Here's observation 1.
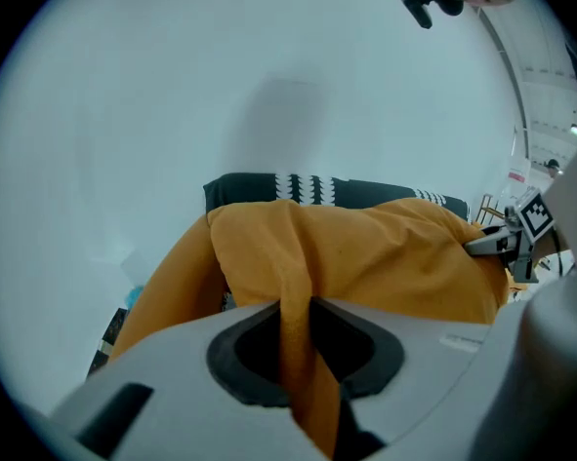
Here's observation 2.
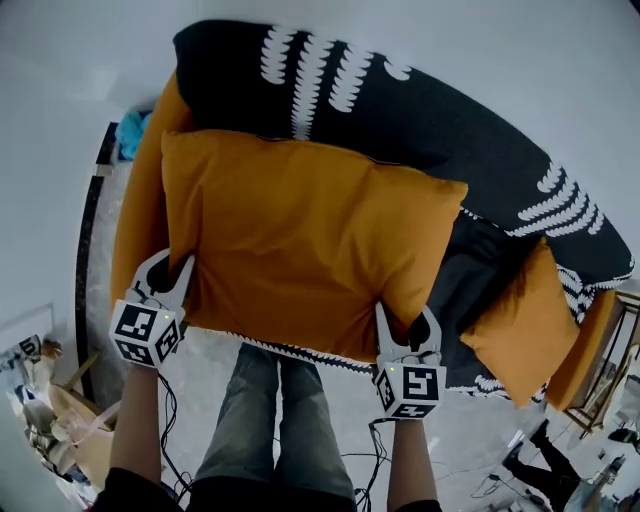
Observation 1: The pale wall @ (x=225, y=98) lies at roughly 302mm from the camera.
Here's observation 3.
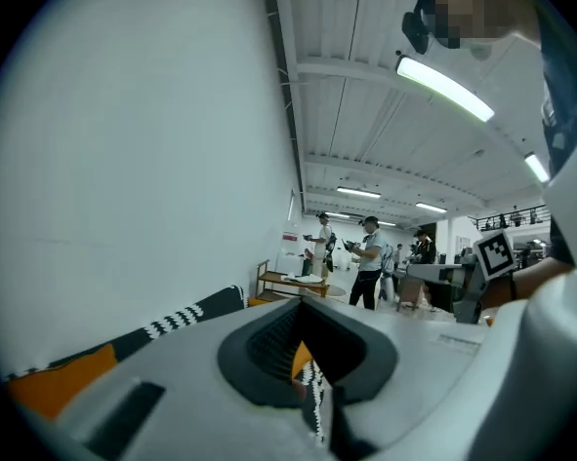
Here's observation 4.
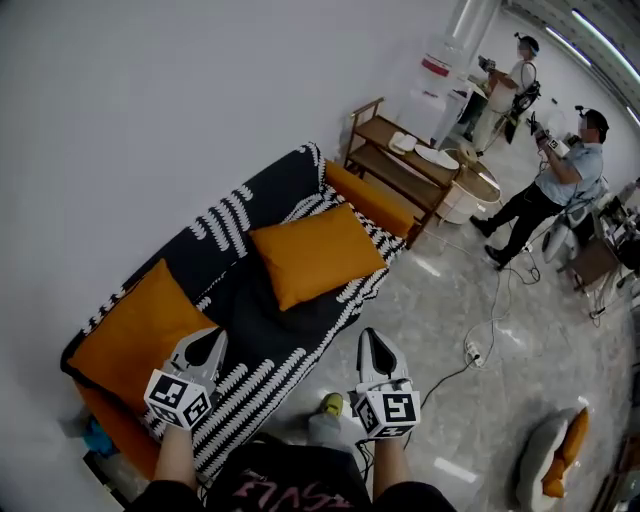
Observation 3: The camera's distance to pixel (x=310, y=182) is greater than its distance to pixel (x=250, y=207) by 2723mm.
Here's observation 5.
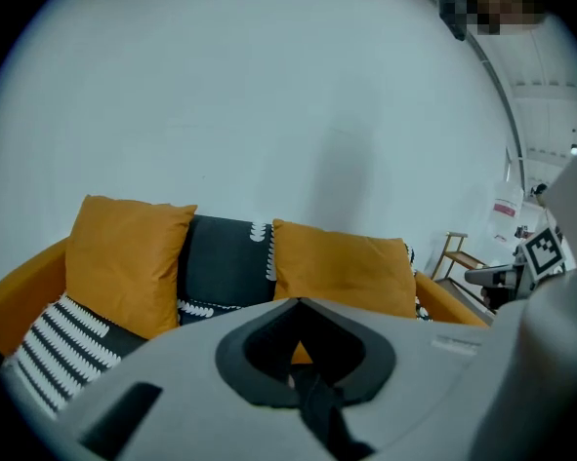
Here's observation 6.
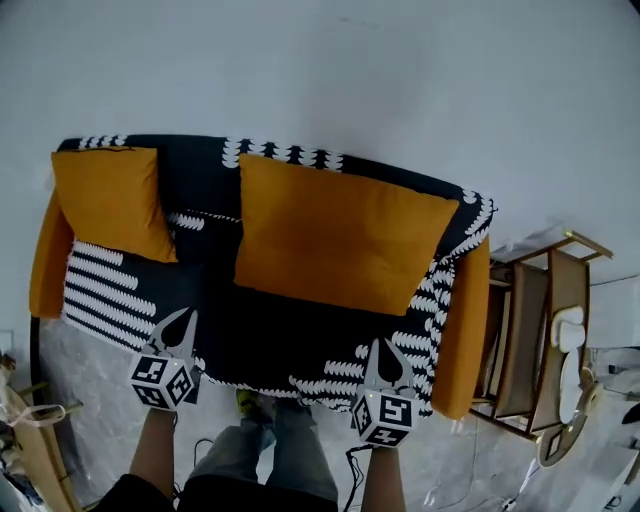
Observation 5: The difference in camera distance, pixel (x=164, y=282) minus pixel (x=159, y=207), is -50mm.
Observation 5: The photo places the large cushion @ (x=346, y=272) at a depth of 367mm.
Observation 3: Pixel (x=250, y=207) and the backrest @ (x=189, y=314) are 878mm apart.
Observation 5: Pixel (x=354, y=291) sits 349mm from the camera.
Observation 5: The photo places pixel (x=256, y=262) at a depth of 452mm.
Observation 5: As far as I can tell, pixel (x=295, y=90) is 355mm from the camera.
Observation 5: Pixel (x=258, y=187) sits 458mm from the camera.
